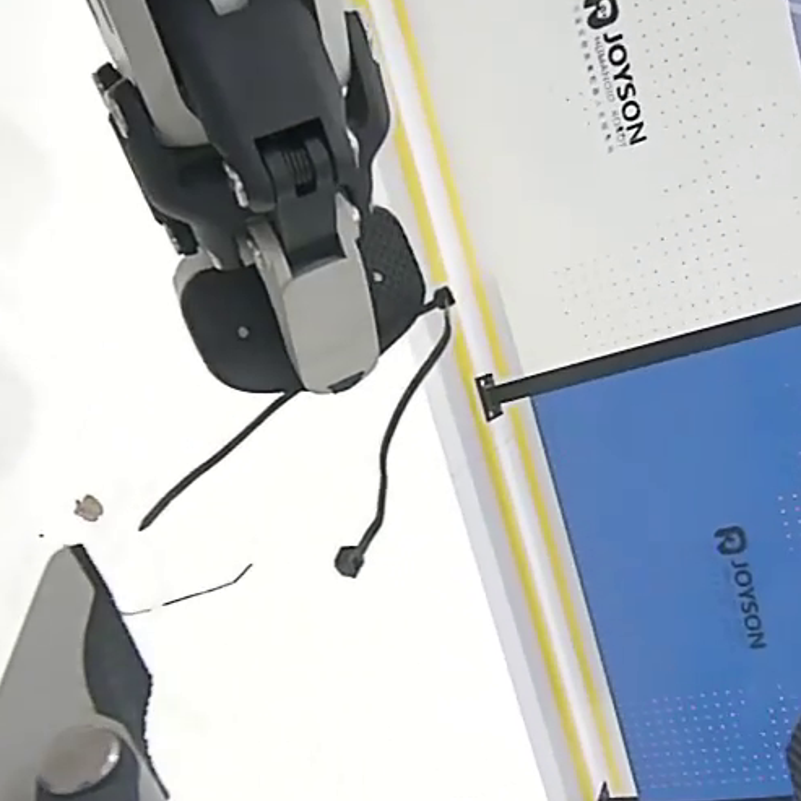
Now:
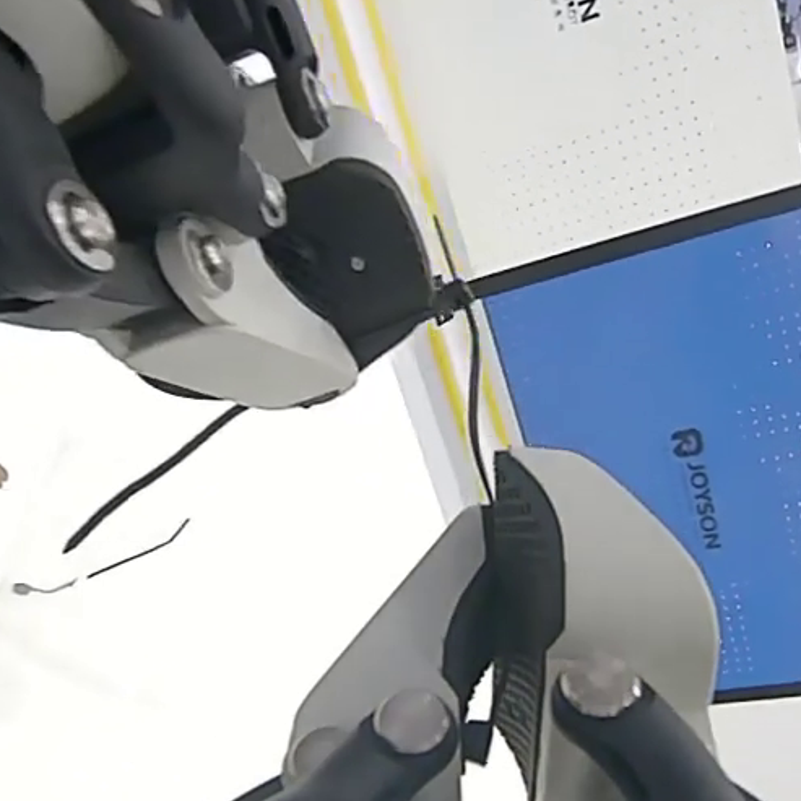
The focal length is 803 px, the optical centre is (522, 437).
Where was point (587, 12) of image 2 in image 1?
[634, 136]
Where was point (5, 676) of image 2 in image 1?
hidden
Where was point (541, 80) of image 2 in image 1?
[591, 193]
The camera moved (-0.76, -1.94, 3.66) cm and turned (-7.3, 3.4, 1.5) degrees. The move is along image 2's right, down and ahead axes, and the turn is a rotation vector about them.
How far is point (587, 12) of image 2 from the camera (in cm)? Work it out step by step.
In image 1: (634, 136)
Lens distortion: small
Without the rotation = (634, 136) rotated by (7.3, -3.4, -1.5) degrees = (581, 13)
Parallax in x = 581 - 587 = -6 px, too small to triangulate
Depth by eye ≈ 149.8 cm
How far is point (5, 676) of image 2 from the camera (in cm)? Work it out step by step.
In image 1: hidden, so can't triangulate
Depth by eye ≈ 28.2 cm
